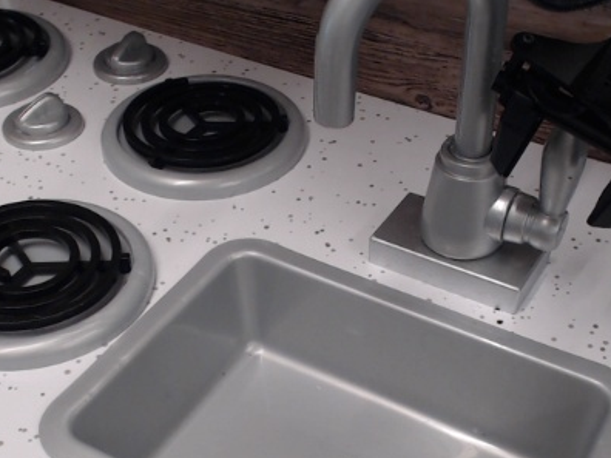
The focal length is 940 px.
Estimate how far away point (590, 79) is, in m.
0.398
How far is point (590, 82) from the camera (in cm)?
38.9
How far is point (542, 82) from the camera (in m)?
0.408
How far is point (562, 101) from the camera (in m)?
0.415
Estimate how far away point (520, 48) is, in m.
0.398
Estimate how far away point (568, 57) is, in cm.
40.2
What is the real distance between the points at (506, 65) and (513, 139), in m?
0.033
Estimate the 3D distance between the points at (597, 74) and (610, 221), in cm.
8.1
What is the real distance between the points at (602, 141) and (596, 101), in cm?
2.8
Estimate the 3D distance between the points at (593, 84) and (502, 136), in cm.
5.3
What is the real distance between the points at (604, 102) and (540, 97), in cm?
3.1
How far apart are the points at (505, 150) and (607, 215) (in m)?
0.057
